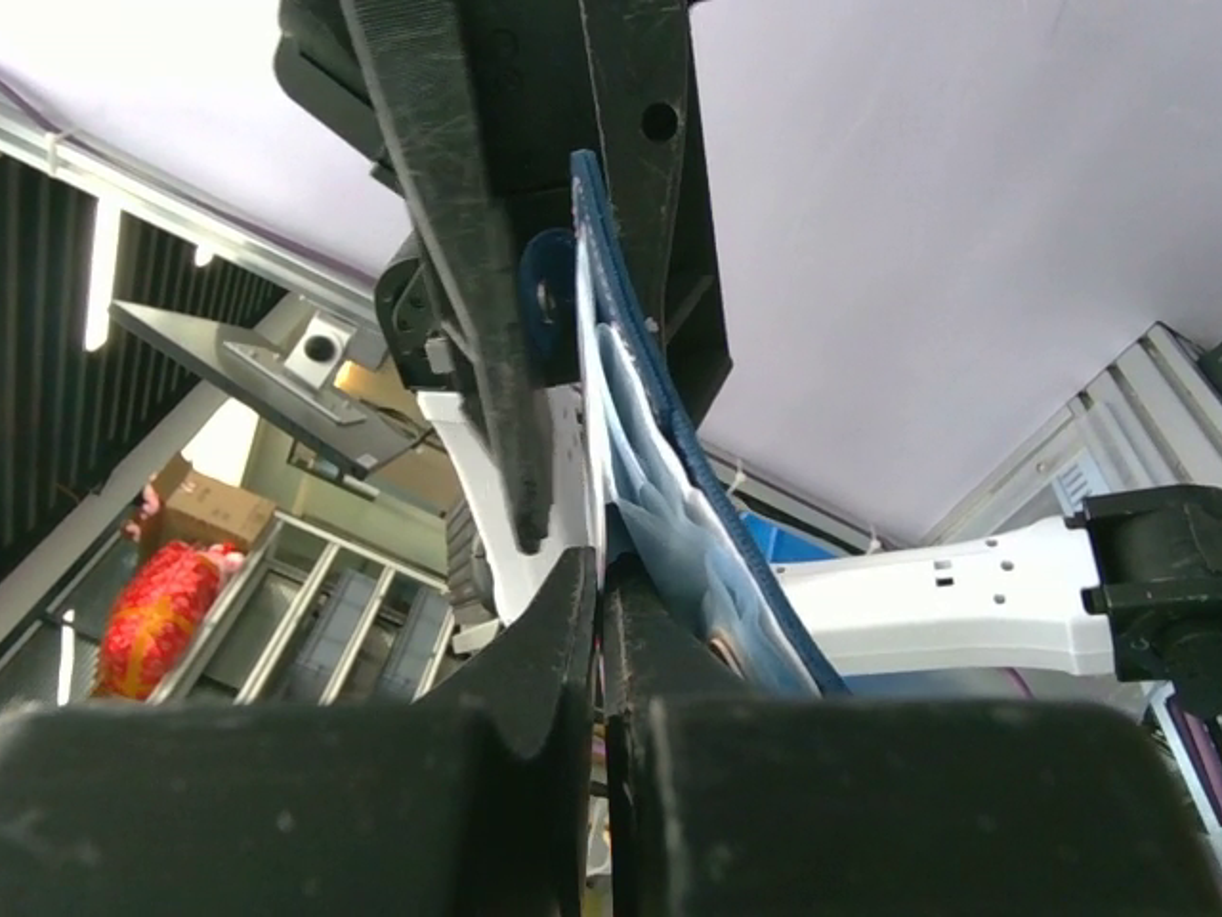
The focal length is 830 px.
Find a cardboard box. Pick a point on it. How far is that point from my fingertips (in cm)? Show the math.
Where the fingertips would meet: at (597, 569), depth ≈ 14.9 cm
Cardboard box: at (216, 514), depth ≈ 399.0 cm
Ahead = object depth − fingertip depth = 399.0 − 14.9 = 384.1 cm
Right of the fingertips ≈ -192.5 cm
Down from the fingertips ≈ 20.6 cm
Distance = √(ahead² + right² + down²) = √(384.1² + (-192.5)² + 20.6²) = 430.1 cm
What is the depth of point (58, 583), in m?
3.79
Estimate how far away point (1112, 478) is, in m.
0.60
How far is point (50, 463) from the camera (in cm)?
366.8
